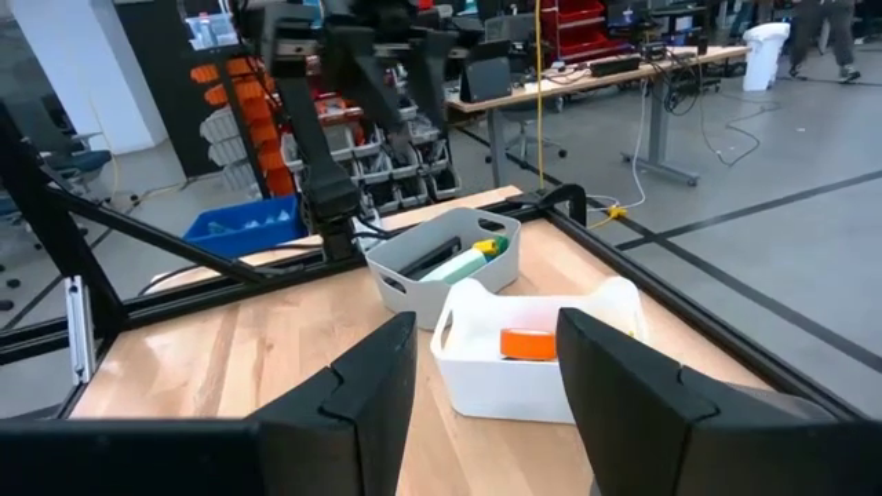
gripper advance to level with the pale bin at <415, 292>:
39.8 cm.
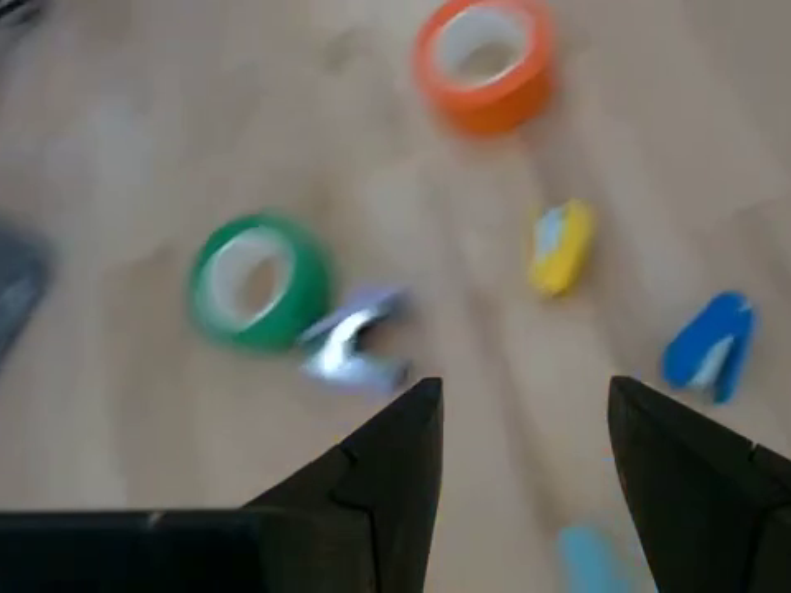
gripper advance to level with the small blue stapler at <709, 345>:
7.4 cm.
